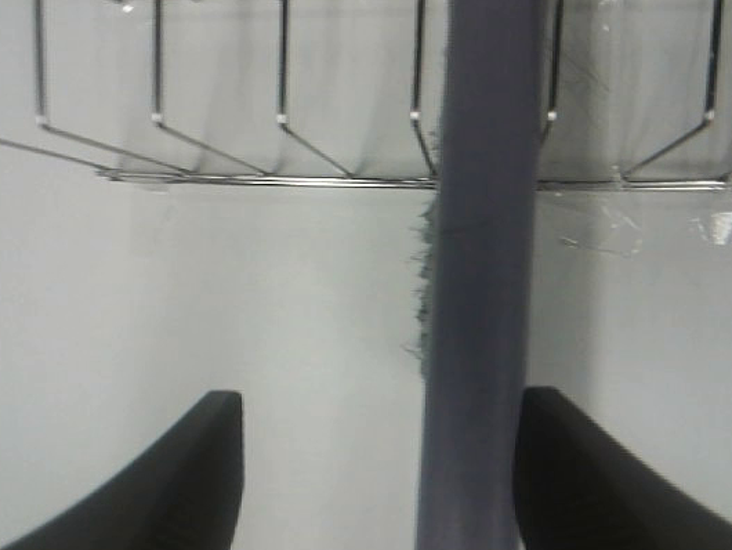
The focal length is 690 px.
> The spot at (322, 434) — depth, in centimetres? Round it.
From the viewpoint of this photo, the spot at (322, 434) is 32cm away.
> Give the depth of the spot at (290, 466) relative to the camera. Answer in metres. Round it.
The estimated depth of the spot at (290, 466) from the camera is 0.33m.
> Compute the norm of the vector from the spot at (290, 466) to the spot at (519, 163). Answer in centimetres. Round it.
Between the spot at (290, 466) and the spot at (519, 163), the distance is 20cm.
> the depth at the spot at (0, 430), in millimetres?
Relative to the camera, the spot at (0, 430) sits at a depth of 356mm.
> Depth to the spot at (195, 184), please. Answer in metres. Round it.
The spot at (195, 184) appears at a camera distance of 0.32m.
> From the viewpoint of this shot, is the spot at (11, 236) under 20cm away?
No.
